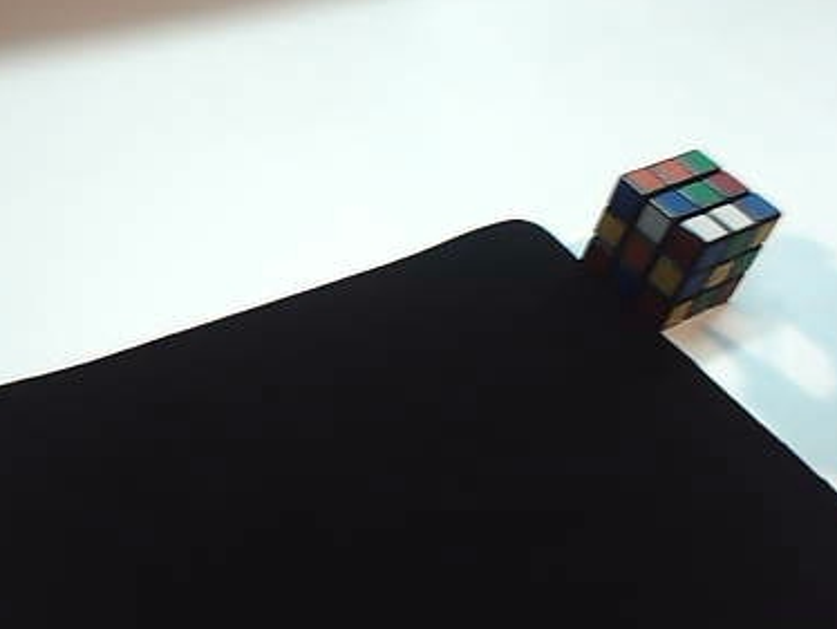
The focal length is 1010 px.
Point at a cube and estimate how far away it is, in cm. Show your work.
Location: (681, 231)
Edges: (627, 300), (724, 173)
Size in the image = sqrt((724 - 627)**2 + (300 - 173)**2) = 160 px
Real size ~ 7.6 cm
Distance from the camera = focal length * real size / size in the image = 1010 * 7.6 / 160 = 48.0 cm
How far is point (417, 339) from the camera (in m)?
0.475
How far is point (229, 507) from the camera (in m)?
0.397
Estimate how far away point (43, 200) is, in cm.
51.3
